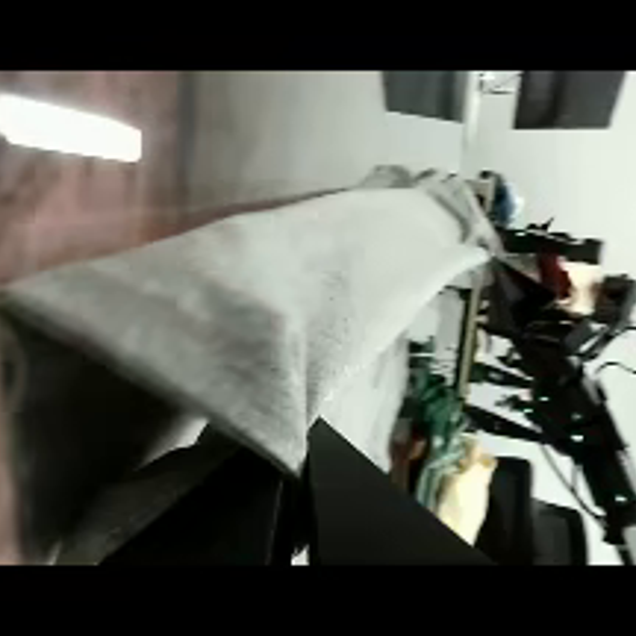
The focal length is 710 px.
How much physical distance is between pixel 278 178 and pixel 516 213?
3.245m

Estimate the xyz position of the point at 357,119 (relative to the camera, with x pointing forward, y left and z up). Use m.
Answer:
(0.552, -0.031, 0.154)

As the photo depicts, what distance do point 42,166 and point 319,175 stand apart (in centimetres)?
29.2

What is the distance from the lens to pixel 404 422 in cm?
102.8

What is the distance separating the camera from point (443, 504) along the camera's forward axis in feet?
3.338

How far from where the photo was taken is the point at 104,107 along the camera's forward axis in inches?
9.13

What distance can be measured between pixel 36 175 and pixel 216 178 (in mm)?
126

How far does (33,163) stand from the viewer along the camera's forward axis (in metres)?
0.204

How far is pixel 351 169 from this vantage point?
56.6cm

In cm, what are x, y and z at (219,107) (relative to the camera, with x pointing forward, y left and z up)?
(31.5, 4.4, 9.4)

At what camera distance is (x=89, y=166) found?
229mm

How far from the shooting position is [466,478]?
1032mm

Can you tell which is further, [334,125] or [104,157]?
[334,125]

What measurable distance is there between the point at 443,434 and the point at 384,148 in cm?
51.7

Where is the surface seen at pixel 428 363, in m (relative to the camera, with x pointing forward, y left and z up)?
(1.181, -0.183, -0.076)

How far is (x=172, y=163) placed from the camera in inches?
11.09

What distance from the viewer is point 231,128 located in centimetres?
33.0

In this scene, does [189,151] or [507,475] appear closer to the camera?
[189,151]

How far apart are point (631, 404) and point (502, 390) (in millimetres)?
1757

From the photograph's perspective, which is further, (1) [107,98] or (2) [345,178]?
(2) [345,178]

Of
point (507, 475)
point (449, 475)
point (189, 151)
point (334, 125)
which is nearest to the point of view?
point (189, 151)

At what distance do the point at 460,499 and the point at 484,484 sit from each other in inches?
3.52

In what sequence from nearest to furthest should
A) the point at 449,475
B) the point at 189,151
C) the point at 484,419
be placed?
the point at 189,151 < the point at 449,475 < the point at 484,419
